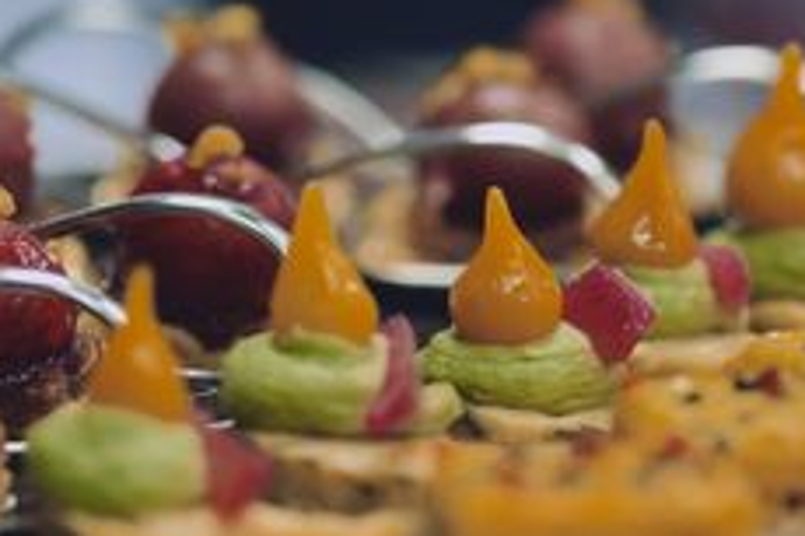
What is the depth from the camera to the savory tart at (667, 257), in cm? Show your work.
Edge pixels: (656, 118), (656, 344)
True size across the view ≈ 16.0 cm
Apparent size = 344 − 118 = 226 px
Focal length ≈ 3680 px
Distance from the camera = focal length × true size / apparent size = 3680 × 16.0 / 226 = 260.5 cm
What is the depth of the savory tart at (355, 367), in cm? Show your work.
Edge pixels: (310, 186), (414, 510)
True size across the view ≈ 21.0 cm
Apparent size = √((414 − 310)² + (510 − 186)²) = 340 px
Distance from the camera = focal length × true size / apparent size = 3680 × 21.0 / 340 = 227.3 cm
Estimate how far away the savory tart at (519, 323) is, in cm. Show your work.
Edge pixels: (485, 195), (611, 397)
True size across the view ≈ 15.5 cm
Apparent size = √((611 − 485)² + (397 − 195)²) = 238 px
Distance from the camera = focal length × true size / apparent size = 3680 × 15.5 / 238 = 239.7 cm
